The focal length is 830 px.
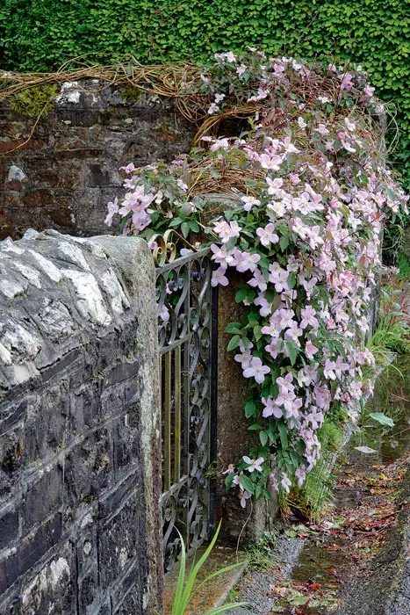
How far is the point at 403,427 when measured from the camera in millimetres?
5254

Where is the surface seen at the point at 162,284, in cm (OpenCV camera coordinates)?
(-15, -8, 287)

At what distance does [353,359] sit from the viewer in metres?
4.02

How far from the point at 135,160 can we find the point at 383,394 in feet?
8.63

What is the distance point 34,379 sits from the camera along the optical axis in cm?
173

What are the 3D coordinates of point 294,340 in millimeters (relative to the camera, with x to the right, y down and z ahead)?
(364, 134, 3385)

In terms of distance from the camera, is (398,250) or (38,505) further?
(398,250)

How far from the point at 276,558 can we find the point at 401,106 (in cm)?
637

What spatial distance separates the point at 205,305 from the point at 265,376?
385 millimetres

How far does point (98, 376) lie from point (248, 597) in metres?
1.52

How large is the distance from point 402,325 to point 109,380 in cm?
518

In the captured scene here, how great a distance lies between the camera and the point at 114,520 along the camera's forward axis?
2.24 meters

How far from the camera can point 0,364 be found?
1609 millimetres

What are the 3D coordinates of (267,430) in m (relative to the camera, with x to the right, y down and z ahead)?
(0.26, 0.51, 3.43)

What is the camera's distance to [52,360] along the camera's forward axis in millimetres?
1820

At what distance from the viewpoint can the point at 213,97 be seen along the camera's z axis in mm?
6059

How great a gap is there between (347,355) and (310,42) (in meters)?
6.06

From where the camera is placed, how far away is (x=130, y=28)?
959 cm

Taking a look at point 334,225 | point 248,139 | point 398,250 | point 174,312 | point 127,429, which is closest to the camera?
point 127,429

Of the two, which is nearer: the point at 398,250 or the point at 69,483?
the point at 69,483

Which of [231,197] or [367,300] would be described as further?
[367,300]

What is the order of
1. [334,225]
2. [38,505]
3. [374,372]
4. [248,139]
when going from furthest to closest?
[374,372], [248,139], [334,225], [38,505]

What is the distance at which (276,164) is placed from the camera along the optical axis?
359cm
